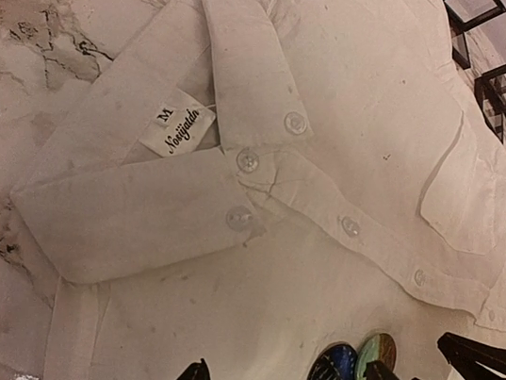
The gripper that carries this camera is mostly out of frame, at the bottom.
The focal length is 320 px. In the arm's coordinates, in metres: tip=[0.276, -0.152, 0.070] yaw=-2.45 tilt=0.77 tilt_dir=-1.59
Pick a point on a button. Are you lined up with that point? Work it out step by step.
Button: pixel (295, 123)
Where the gripper would land if lowered vertically: (221, 337)
Gap right in the image ≈ 0.035 m
Gap up in the image ≈ 0.107 m
Image right, in the arm's axes = (cos(yaw), sin(yaw)) = (cos(-2.45), sin(-2.45)) = (-0.770, -0.638)
Image up, in the arm's axes = (-sin(yaw), cos(yaw)) = (0.638, -0.770)
Move = gap right × image right + gap up × image up = 0.035 × (-0.770, -0.638) + 0.107 × (0.638, -0.770) = (0.041, -0.105) m
New position = tip + move = (0.276, -0.152) + (0.041, -0.105) = (0.317, -0.257) m
Length of the move = √(0.041² + (-0.105)²) = 0.113 m
Lined up (within 0.02 m)? 0.113 ≥ 0.02, so no
